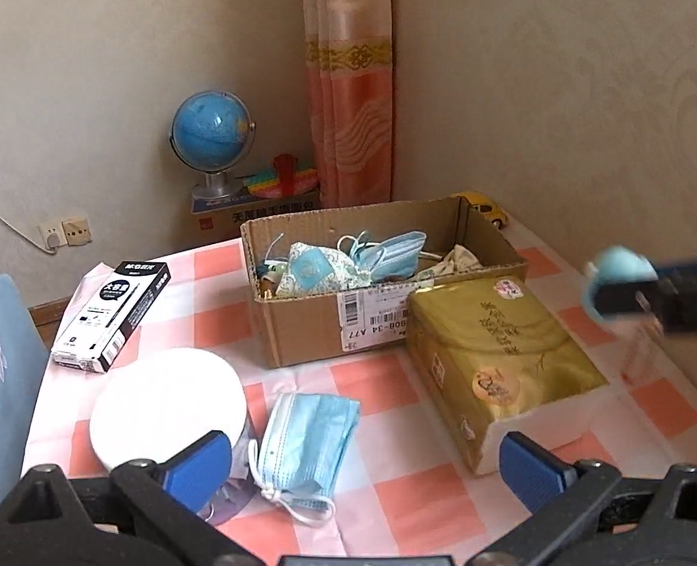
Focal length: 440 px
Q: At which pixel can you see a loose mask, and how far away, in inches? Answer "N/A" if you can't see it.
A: x=306, y=449, 9.9 in
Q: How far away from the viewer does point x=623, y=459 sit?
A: 9.9 in
